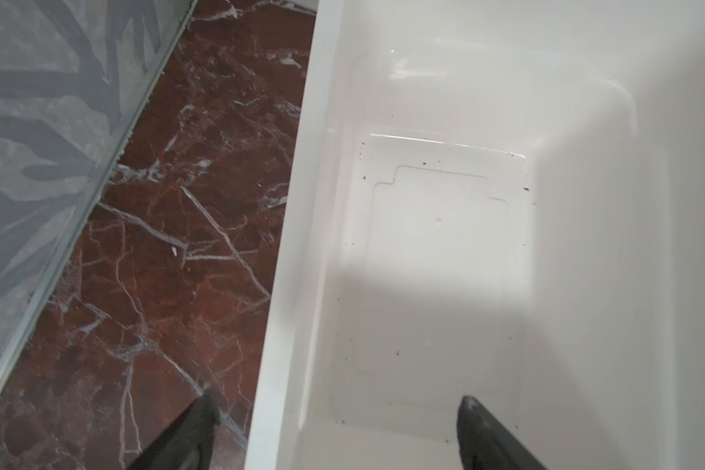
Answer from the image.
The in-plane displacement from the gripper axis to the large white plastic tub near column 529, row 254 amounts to 194 millimeters right and 62 millimeters down.
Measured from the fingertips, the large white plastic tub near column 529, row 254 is 288 millimeters away.
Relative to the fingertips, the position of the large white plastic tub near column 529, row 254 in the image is higher.
